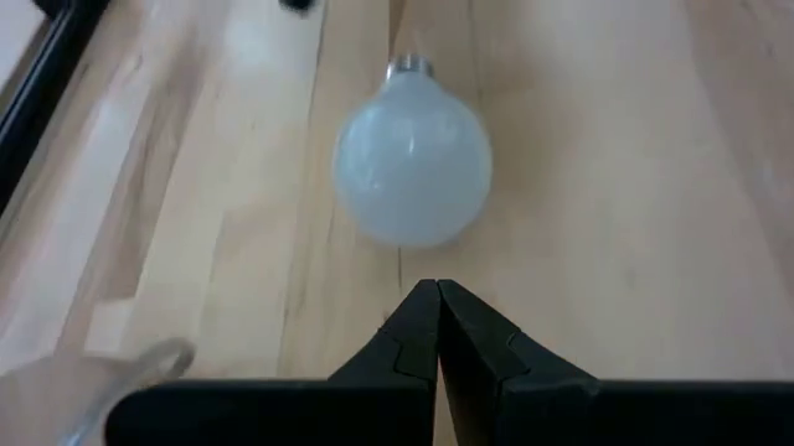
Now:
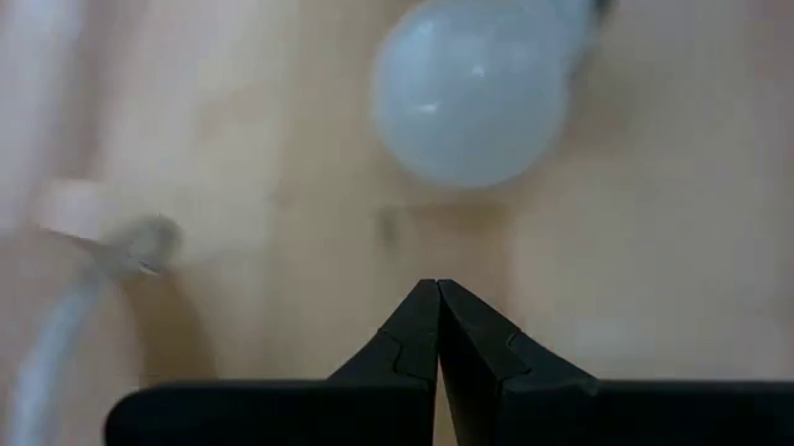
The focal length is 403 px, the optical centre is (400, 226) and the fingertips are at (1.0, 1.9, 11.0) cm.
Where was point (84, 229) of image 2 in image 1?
[121, 350]
